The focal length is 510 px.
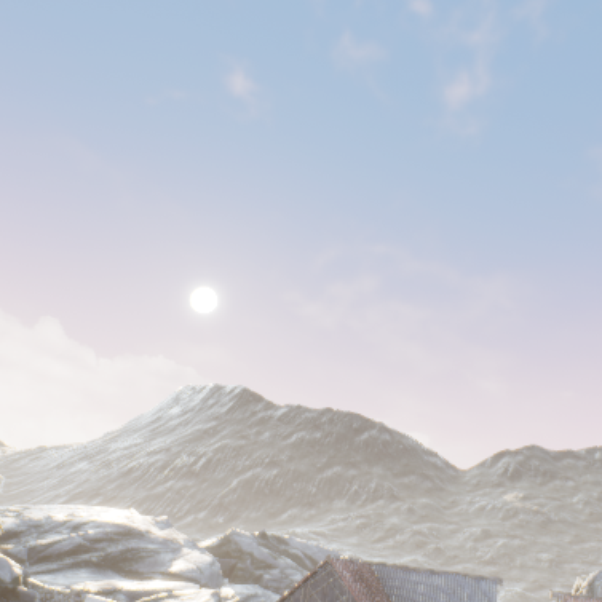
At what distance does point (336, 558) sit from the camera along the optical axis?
79.3 feet

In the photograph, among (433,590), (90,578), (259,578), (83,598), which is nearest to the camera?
(83,598)

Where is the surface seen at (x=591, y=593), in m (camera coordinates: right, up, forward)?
(19.41, -19.75, 31.24)

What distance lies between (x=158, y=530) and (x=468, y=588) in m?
23.4

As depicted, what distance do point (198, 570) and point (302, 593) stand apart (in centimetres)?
1332

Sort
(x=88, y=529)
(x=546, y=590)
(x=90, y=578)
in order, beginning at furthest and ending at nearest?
(x=546, y=590) → (x=88, y=529) → (x=90, y=578)

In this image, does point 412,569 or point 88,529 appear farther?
point 88,529

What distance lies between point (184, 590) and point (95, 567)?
260 inches

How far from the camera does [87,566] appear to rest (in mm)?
31322

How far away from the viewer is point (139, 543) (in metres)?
35.2

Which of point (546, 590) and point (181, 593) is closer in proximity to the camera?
point (181, 593)

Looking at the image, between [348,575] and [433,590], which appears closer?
[348,575]

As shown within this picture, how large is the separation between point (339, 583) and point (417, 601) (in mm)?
6533

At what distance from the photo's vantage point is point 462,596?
1043 inches

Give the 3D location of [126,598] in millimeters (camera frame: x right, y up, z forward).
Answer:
(-9258, -16414, 27664)

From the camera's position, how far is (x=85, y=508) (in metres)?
39.3

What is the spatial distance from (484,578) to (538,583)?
182 feet

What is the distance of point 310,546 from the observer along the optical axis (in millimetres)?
44615

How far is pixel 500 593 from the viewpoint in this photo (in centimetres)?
6554

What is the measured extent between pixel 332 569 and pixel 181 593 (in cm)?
939

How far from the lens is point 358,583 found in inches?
948

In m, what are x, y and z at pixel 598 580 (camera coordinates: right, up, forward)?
(20.09, -19.14, 31.66)

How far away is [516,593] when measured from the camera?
211ft
